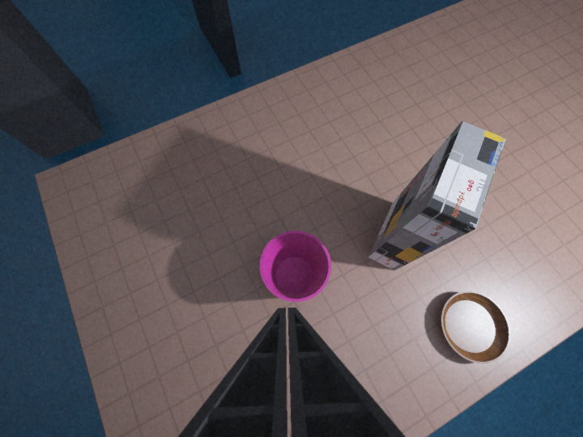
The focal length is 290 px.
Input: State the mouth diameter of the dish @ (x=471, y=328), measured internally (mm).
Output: 81
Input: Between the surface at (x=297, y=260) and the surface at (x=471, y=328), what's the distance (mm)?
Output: 238
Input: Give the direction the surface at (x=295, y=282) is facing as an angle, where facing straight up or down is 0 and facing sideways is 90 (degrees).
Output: 0
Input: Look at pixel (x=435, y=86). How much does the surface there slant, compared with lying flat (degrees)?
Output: 0
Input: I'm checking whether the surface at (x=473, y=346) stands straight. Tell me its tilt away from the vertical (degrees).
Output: 90
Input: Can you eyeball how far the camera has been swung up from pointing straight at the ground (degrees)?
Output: 20
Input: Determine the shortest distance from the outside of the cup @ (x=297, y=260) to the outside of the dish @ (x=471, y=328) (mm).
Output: 159
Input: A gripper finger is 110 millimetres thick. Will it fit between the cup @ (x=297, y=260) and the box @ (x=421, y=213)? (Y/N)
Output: N
